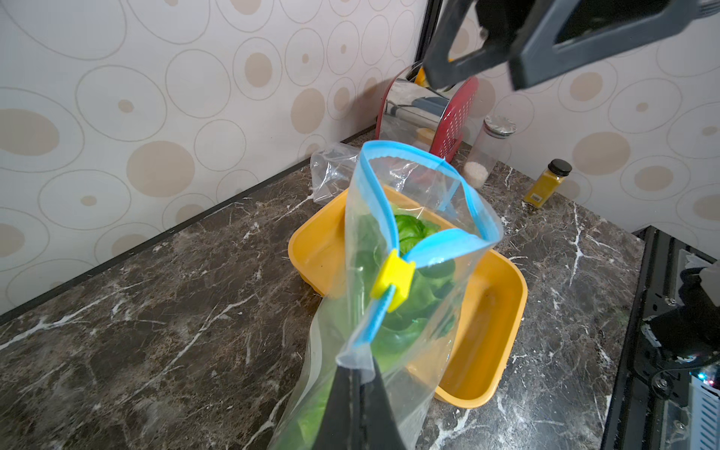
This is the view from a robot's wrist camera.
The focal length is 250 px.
**Question:** Can you estimate how far the point at (175, 300) is from the point at (315, 33)?
a. 109.9 centimetres
b. 77.8 centimetres
c. 55.0 centimetres
**Answer:** c.

**Question:** What is the distance between the camera and the point at (291, 134)?
a. 44.9 centimetres
b. 88.2 centimetres
c. 123.6 centimetres
d. 63.0 centimetres
**Answer:** d.

**Question:** Out of the point at (315, 33) and the point at (75, 104), which one is the farther away?
a. the point at (75, 104)
b. the point at (315, 33)
**Answer:** b.

**Question:** Camera distance of the point at (586, 114)?
a. 90.5 centimetres
b. 40.1 centimetres
c. 136.1 centimetres
d. 60.2 centimetres
**Answer:** d.

**Question:** Quick one: depth of the point at (175, 300)?
a. 61.5 centimetres
b. 91.2 centimetres
c. 41.5 centimetres
d. 28.0 centimetres
**Answer:** c.

**Question:** Okay, the point at (195, 333) versus the point at (360, 95): which one's closer to the camera?
a. the point at (360, 95)
b. the point at (195, 333)
**Answer:** b.

